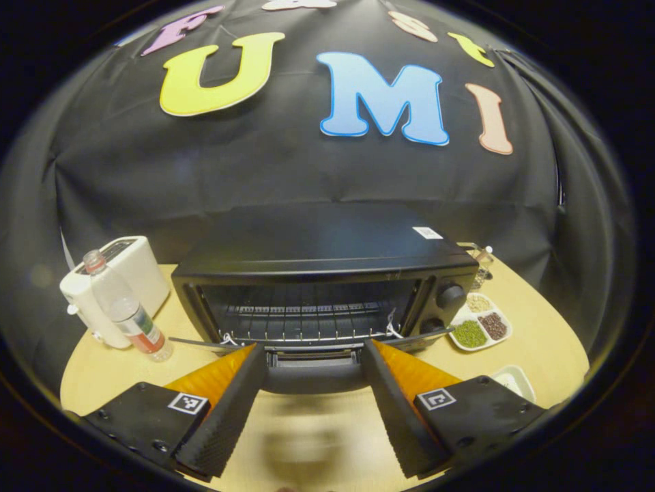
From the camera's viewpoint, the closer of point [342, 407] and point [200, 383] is point [200, 383].
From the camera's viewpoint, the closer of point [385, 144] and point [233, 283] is point [233, 283].
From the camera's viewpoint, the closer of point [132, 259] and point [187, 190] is point [132, 259].
